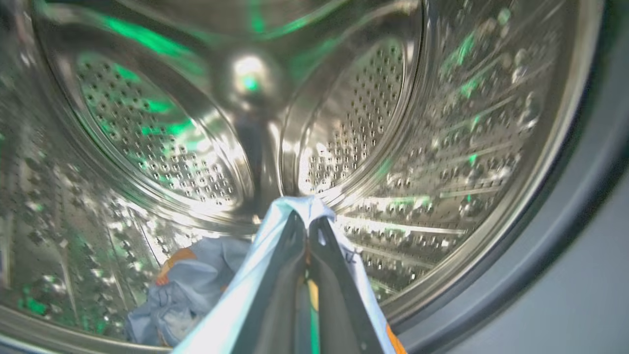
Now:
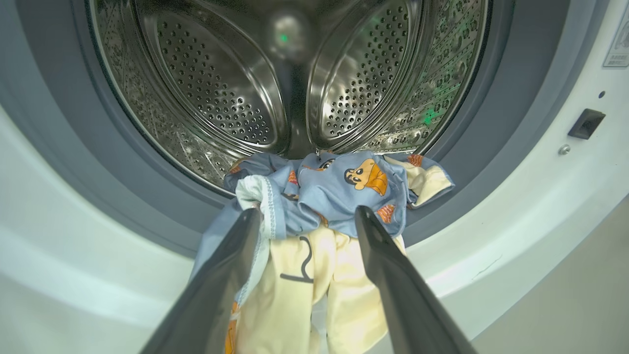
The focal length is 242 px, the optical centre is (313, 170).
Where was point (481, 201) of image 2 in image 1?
out of view
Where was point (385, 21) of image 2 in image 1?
[374, 63]
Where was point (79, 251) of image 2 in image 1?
out of view
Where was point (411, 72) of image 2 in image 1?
[405, 123]
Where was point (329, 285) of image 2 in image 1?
out of view
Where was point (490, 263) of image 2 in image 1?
out of view
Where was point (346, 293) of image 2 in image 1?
out of view
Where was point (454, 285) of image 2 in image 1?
out of view
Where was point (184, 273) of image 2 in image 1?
out of view
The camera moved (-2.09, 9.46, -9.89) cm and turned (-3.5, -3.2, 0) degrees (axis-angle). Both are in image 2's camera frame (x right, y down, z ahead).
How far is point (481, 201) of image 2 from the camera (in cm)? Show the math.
Same point in image 1: out of view, so can't triangulate
Estimated depth ≈ 19.6 cm
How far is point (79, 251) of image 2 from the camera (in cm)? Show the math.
Same point in image 1: out of view, so can't triangulate
Estimated depth ≈ 16.2 cm
